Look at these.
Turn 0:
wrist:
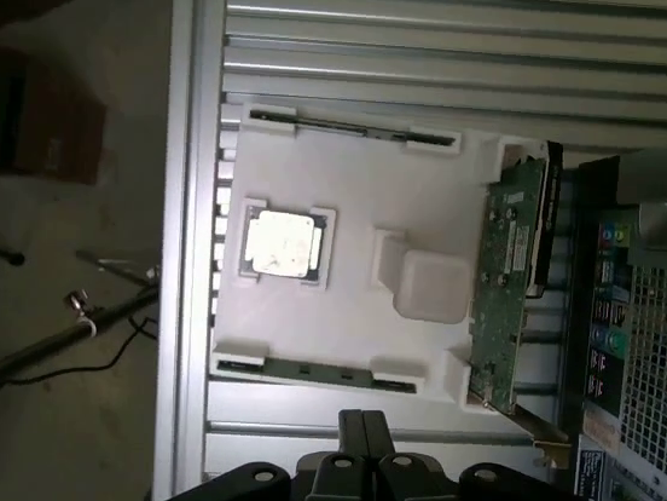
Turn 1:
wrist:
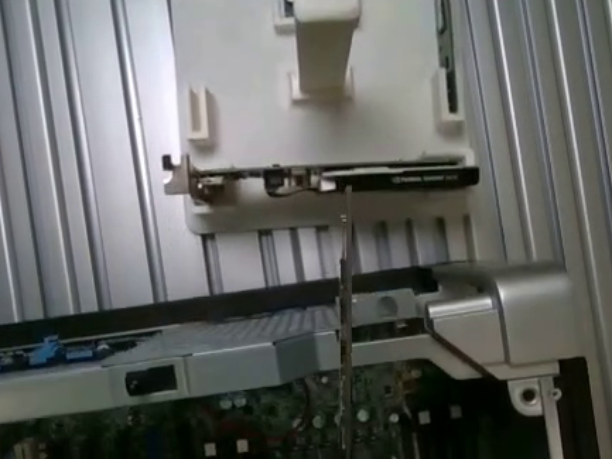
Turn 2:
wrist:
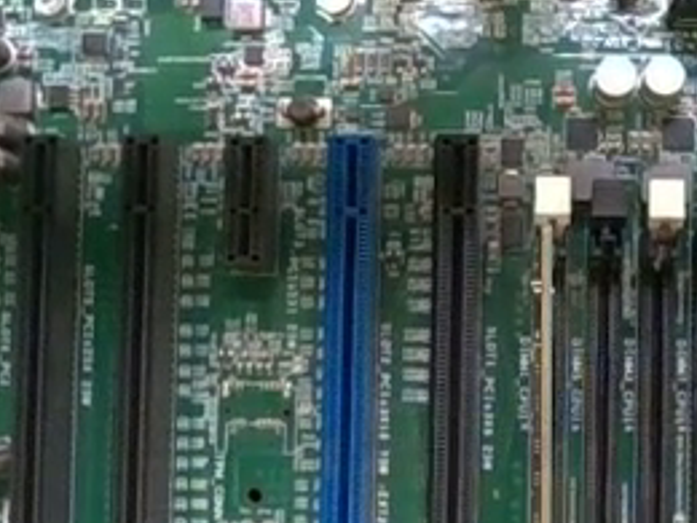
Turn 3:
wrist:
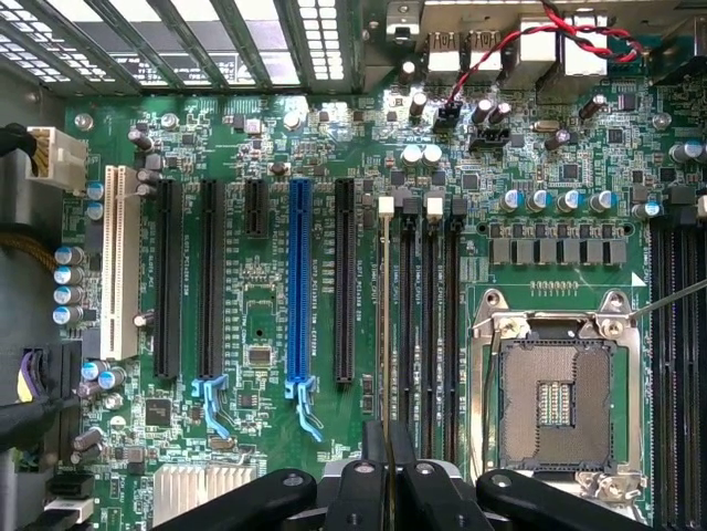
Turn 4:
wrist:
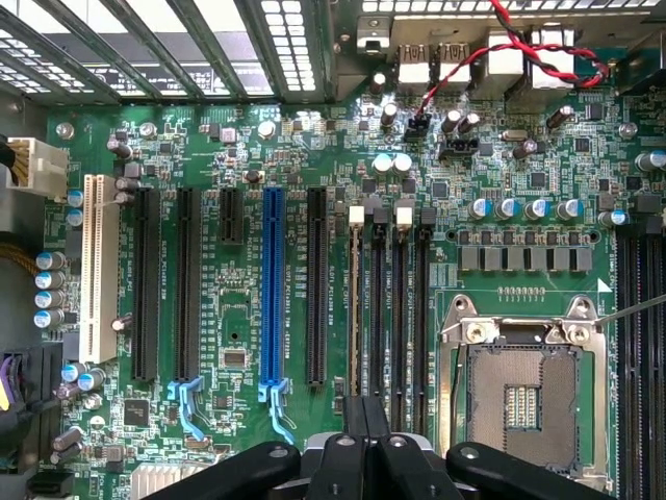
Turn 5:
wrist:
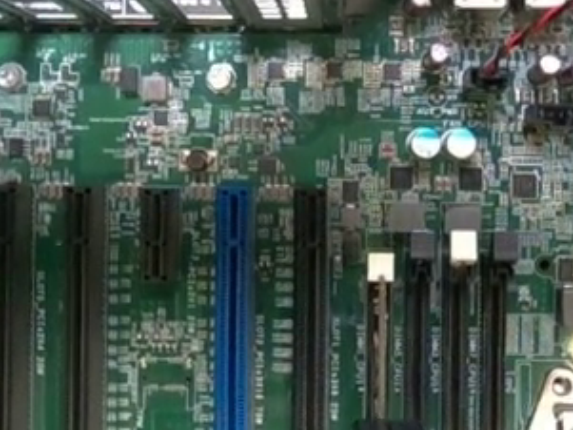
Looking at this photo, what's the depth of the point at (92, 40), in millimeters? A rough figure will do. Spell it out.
Two hundred nine millimetres
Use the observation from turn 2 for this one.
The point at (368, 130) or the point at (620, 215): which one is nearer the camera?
The point at (620, 215)
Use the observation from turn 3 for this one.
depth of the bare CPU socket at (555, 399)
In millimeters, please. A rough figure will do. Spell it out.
One hundred ninety-seven millimetres
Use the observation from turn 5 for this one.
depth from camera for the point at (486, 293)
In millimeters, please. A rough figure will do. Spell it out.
One hundred ninety-nine millimetres
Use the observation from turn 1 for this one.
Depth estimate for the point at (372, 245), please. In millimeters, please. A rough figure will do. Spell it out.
Three hundred eighty-six millimetres
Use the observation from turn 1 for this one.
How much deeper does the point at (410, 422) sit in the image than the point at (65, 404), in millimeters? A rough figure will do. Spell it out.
One hundred forty-six millimetres
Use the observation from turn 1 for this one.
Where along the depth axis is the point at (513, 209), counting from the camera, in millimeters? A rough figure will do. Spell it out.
Three hundred eighty-six millimetres
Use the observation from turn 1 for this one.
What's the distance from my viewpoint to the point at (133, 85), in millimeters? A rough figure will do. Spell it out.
Three hundred ninety-three millimetres
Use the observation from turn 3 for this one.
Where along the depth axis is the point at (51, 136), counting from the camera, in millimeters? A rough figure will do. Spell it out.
One hundred eighty-three millimetres
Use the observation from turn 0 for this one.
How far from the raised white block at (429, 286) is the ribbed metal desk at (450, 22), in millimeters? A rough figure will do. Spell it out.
Two hundred thirty-one millimetres
